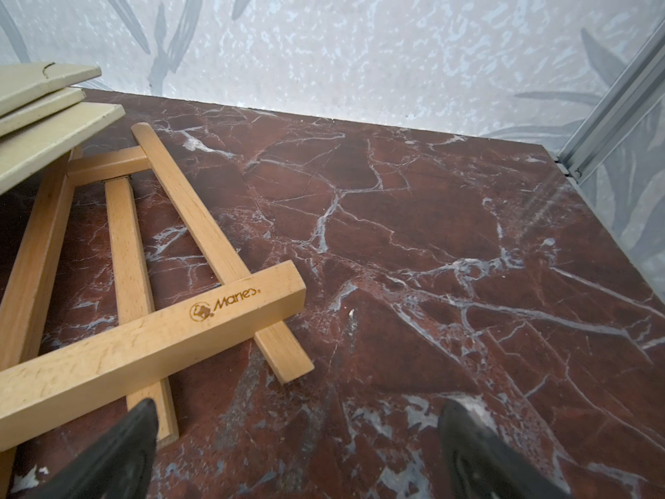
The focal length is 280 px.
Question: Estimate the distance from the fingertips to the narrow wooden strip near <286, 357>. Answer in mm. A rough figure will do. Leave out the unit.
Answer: 69

